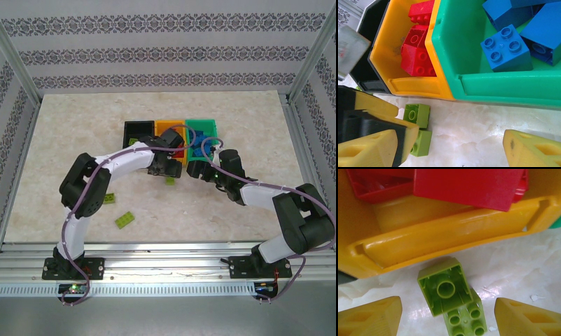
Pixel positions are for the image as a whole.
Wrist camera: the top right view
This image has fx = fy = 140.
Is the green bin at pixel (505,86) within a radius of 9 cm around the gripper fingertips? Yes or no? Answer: yes
